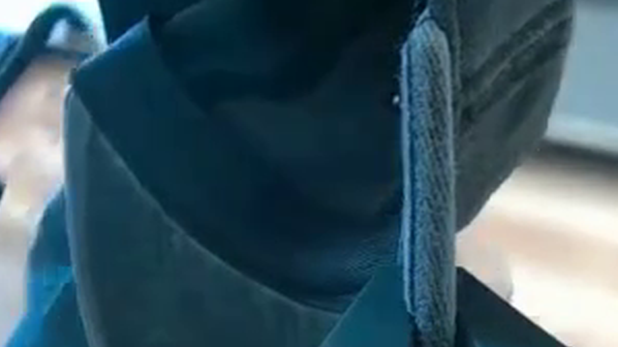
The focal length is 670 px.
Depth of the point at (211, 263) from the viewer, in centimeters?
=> That's 16.5 centimeters.
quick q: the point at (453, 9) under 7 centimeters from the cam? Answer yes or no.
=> no
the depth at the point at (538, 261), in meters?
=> Close to 0.493 meters.
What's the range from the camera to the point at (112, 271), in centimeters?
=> Its depth is about 16.9 centimeters.
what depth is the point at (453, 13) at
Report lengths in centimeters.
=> 9.3 centimeters or so.
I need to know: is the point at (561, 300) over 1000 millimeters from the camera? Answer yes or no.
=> no
